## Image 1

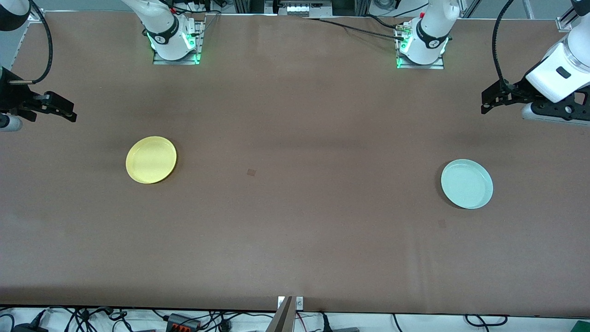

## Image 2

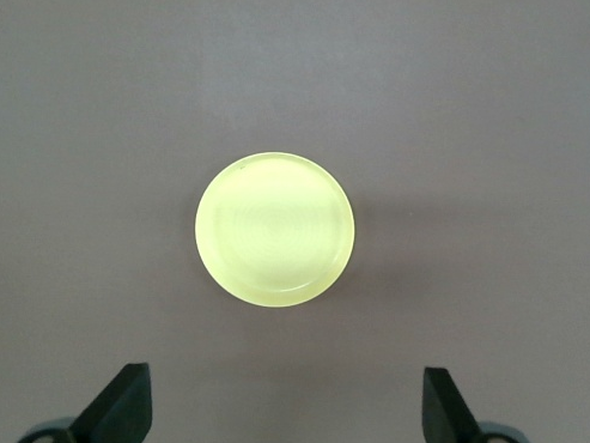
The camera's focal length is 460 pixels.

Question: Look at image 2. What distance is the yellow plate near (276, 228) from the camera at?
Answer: 22.1 inches.

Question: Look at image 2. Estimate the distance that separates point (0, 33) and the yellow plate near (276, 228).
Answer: 15.0 inches.

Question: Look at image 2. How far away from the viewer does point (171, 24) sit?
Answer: 20.5 inches.

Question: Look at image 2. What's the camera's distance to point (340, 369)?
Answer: 23.5 inches.

